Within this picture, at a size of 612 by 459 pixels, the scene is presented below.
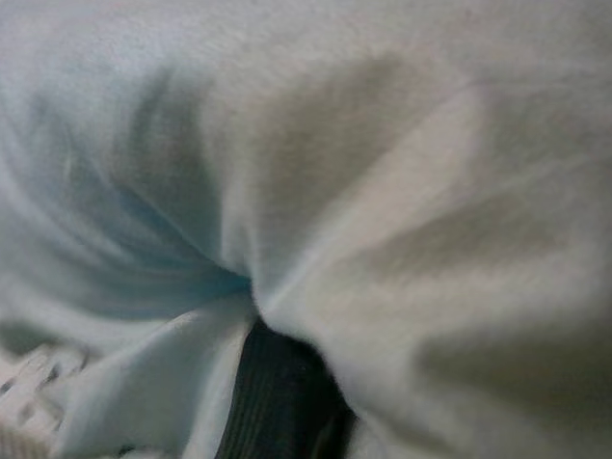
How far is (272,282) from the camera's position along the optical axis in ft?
0.200

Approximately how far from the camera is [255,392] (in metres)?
0.064

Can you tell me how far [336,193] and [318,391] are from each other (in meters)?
0.033

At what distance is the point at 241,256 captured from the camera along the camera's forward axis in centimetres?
6.3

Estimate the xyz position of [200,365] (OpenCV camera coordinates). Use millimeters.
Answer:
(-23, 30, 87)

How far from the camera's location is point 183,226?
0.066 meters

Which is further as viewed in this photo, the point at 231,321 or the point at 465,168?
the point at 231,321

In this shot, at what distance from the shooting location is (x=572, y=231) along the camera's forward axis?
0.199 feet

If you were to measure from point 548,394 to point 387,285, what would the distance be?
28 millimetres

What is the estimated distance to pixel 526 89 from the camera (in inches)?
2.52

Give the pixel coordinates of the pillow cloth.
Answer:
[363,190]

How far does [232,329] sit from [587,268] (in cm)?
6.5

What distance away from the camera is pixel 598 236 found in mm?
62

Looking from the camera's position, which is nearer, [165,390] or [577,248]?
[577,248]

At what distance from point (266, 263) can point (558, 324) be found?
0.151 feet

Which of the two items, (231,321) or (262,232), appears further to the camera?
(231,321)

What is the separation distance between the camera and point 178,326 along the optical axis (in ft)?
0.275

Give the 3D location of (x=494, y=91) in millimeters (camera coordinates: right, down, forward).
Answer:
(30, -22, 62)
